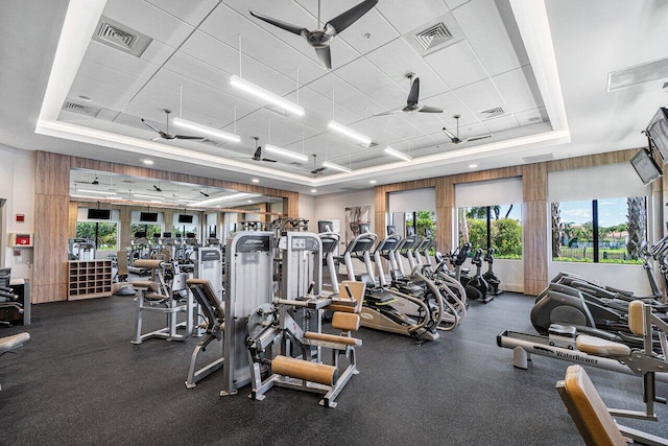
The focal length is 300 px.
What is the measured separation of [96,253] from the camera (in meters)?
10.2

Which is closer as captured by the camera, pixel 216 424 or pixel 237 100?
pixel 216 424

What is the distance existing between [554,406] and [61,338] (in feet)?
19.9

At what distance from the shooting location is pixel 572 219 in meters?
7.34

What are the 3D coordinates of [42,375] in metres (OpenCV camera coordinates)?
(-3.08, 1.61, 3.21)

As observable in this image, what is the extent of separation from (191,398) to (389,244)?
12.7 feet

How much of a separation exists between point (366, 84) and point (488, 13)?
1.78 metres

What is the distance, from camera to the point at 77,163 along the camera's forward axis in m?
7.11

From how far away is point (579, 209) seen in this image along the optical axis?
285 inches

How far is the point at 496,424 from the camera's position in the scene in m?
2.40

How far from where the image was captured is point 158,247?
11094 mm

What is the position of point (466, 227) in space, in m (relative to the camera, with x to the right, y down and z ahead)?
(3.94, 0.12, 9.07)

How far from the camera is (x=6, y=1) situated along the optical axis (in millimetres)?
2545

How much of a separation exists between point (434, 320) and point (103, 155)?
7751 mm

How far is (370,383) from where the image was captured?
119 inches

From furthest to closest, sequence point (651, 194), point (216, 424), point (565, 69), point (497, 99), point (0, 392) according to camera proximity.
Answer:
point (651, 194) > point (497, 99) > point (565, 69) > point (0, 392) > point (216, 424)

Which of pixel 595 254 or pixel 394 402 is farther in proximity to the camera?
pixel 595 254

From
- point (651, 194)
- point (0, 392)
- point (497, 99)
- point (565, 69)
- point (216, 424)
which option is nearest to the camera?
point (216, 424)

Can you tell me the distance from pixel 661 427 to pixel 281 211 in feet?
36.1

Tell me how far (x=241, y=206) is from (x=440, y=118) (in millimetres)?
9908

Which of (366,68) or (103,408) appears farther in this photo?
(366,68)

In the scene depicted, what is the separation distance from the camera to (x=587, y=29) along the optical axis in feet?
9.64

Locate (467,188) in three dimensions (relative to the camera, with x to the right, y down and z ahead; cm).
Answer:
(389, -101, 888)
